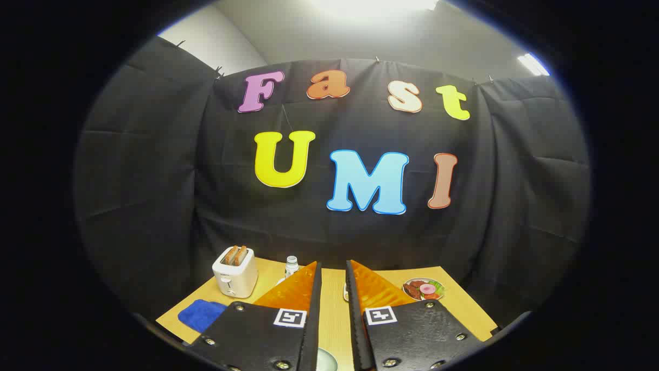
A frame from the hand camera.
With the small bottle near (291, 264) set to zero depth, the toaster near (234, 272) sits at -0.147 meters.
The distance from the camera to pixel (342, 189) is 0.765 meters.
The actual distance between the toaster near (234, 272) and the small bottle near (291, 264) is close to 0.221 meters.
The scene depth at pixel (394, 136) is 0.750 meters.
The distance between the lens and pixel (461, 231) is 0.714 meters.
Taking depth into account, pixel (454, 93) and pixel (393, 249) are 1.086 meters apart.
